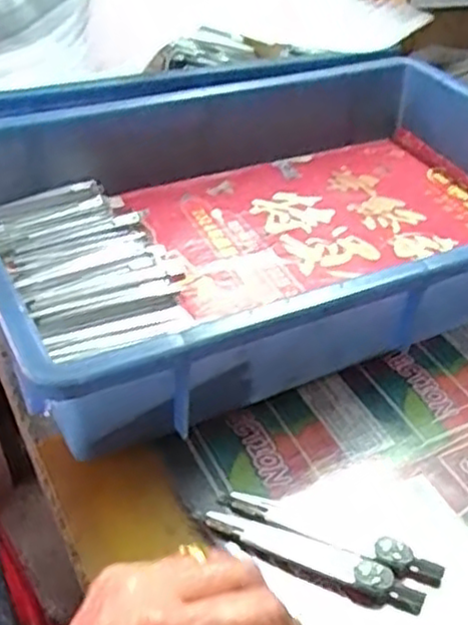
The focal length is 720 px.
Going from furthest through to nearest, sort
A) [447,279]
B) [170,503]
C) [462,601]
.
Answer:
[447,279] → [170,503] → [462,601]

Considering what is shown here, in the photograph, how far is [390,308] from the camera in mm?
408

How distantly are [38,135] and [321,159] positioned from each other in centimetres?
25.0

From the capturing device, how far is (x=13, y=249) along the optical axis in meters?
0.53

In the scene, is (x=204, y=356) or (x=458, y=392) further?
(x=458, y=392)

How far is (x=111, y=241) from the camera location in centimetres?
53.0

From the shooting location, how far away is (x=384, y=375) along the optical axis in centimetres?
43.5

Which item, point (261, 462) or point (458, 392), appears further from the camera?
point (458, 392)

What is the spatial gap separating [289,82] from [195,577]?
1.525 feet

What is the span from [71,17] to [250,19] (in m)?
0.24

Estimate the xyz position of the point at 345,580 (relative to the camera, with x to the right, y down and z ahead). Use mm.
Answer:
(52, 124, 330)

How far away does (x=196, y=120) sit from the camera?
0.59m

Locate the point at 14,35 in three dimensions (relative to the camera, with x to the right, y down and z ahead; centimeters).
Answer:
(-23.8, -30.2, 81.3)

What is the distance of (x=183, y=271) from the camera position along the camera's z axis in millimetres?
504

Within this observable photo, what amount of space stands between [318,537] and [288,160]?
0.39 metres

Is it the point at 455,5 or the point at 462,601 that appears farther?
the point at 455,5

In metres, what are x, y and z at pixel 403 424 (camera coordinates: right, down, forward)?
(0.097, 0.065, 0.409)

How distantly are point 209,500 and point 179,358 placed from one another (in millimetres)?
77

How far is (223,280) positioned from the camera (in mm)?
508

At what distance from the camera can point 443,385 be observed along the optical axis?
1.425 feet

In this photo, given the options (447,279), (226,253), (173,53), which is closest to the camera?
(447,279)

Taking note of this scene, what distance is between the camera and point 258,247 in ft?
1.79

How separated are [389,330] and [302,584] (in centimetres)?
16.2
